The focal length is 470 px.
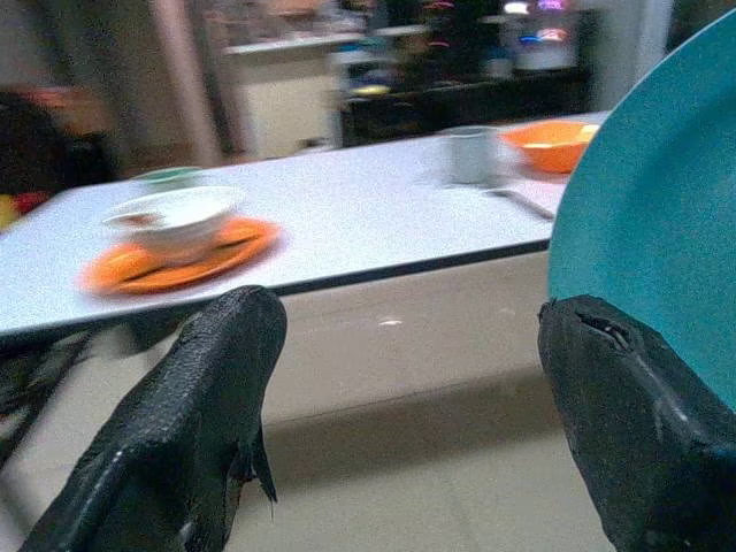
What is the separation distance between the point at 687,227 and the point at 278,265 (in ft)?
1.44

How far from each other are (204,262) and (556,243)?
0.43 meters

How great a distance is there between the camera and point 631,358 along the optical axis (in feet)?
0.23

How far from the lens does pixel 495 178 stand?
2.352 feet

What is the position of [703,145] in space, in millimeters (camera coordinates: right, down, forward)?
(118, -47, 166)

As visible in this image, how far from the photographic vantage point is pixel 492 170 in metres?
0.71

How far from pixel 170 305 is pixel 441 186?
0.45 m

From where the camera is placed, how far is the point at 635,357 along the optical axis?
0.07m

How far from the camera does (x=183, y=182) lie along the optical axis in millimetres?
659

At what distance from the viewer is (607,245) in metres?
0.18

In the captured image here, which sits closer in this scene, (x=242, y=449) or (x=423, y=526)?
(x=242, y=449)

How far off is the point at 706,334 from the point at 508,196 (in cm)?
53.4

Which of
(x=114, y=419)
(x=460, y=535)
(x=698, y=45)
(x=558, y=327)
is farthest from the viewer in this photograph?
(x=460, y=535)

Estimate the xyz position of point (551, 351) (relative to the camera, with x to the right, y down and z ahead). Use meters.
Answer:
(0.036, 0.015, 0.093)

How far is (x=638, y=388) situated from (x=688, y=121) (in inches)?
5.57

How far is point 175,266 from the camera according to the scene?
529mm

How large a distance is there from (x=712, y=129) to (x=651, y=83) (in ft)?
0.09

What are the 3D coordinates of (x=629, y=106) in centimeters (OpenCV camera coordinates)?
(9.1, -6.0, 16.4)

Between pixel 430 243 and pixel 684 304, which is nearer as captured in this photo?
pixel 684 304

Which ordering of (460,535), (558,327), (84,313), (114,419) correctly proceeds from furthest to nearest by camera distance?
1. (460,535)
2. (84,313)
3. (558,327)
4. (114,419)

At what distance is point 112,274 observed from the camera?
1.736ft

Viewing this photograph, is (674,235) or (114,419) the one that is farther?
(674,235)

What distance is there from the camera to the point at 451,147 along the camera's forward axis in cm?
72.5
